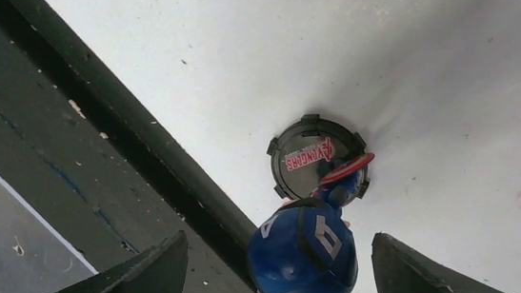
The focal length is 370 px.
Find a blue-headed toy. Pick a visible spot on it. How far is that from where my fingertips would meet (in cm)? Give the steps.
Where the fingertips would meet: pixel (279, 237), depth ≈ 14.9 cm
Blue-headed toy: pixel (302, 251), depth ≈ 12.7 cm
Ahead = object depth - fingertip depth = 12.7 - 14.9 = -2.2 cm
Right of the fingertips ≈ 0.8 cm
Down from the fingertips ≈ 0.3 cm
Total distance = sqrt(ahead^2 + right^2 + down^2) = sqrt((-2.2)^2 + 0.8^2 + 0.3^2) = 2.4 cm
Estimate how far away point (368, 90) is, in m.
0.184
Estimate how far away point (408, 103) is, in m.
0.180
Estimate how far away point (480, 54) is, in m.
0.160
